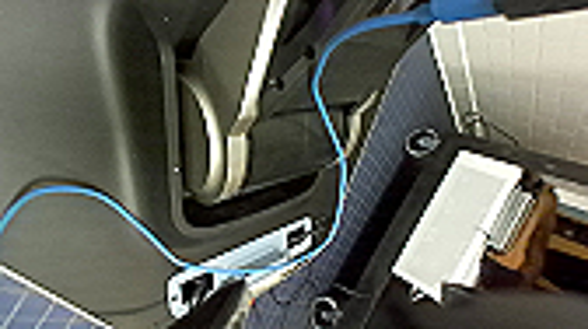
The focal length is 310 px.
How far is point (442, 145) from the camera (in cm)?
127.5
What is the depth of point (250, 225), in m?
0.393
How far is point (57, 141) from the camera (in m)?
0.242
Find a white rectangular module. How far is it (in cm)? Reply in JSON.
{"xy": [442, 253], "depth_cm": 110.8}
